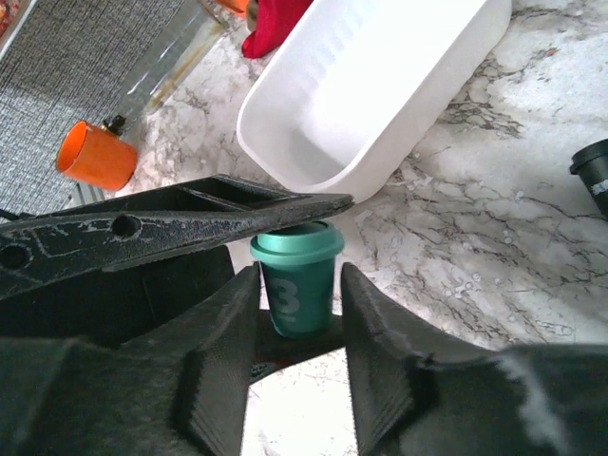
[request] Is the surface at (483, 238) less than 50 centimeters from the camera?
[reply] yes
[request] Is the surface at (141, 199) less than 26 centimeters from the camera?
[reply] yes
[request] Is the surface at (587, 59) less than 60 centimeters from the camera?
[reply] yes
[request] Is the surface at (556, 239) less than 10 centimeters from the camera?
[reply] no
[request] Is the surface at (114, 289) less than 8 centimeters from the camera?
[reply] no
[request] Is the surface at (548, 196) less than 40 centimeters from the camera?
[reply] yes
